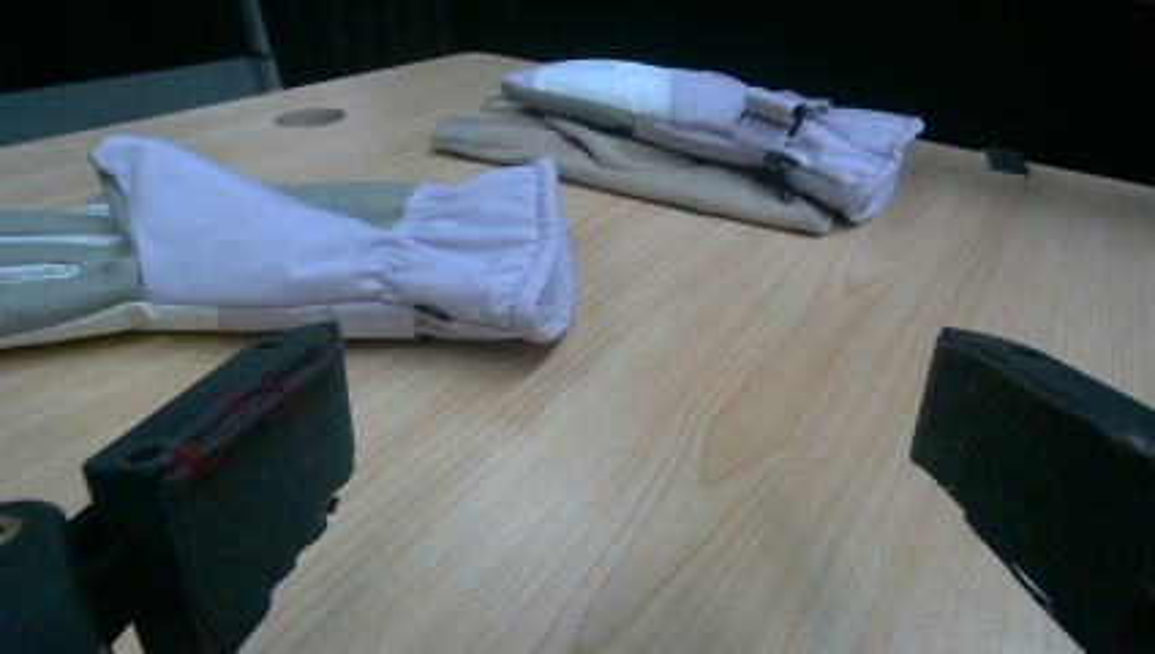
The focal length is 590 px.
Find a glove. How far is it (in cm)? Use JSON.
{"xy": [832, 148], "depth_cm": 29.3}
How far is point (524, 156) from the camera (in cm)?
34.9
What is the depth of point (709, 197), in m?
0.307
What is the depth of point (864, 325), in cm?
22.9
